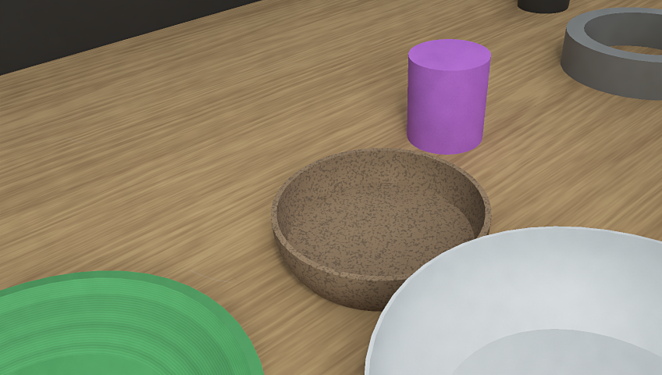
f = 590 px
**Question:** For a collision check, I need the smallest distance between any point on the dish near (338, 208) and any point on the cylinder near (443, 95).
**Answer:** 3.5 cm

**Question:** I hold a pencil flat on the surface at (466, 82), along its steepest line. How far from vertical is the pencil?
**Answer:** 0°

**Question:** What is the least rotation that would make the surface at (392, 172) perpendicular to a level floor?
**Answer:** 14°

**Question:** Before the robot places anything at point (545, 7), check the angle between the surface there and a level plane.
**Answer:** 87°

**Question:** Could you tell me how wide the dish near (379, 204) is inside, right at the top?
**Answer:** 8.6 cm

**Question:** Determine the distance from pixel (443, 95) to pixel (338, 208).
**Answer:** 8.1 cm

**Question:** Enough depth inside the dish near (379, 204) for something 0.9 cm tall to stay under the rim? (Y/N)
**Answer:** Y

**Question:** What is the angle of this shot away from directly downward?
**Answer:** 55°

